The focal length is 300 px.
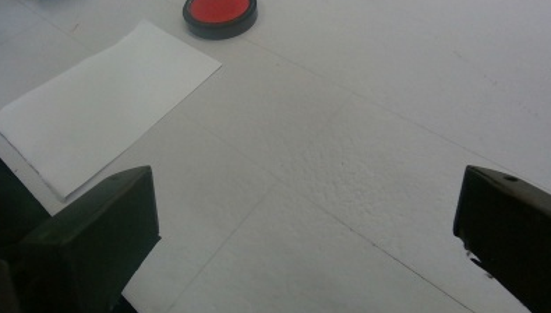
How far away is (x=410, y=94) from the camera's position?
22.8cm

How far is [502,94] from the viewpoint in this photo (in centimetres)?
22.2

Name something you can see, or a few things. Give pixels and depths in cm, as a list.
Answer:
- paper (108,106): 23.9 cm

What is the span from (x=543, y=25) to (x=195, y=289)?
0.342m

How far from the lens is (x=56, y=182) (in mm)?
207

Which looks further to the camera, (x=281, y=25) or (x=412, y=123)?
(x=281, y=25)

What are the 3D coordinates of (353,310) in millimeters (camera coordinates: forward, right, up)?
(156, 41, -80)

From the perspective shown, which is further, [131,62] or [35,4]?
[35,4]

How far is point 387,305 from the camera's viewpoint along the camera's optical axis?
0.156m

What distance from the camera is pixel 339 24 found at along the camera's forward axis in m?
0.274

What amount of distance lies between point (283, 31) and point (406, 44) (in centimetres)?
10.7

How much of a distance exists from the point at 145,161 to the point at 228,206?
70mm

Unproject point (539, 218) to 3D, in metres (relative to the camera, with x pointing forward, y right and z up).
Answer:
(0.065, 0.057, -0.013)

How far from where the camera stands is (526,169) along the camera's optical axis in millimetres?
190

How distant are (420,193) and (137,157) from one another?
0.624ft

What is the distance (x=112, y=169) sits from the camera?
0.209 metres

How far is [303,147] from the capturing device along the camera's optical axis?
0.687 feet

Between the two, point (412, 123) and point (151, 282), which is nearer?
point (151, 282)
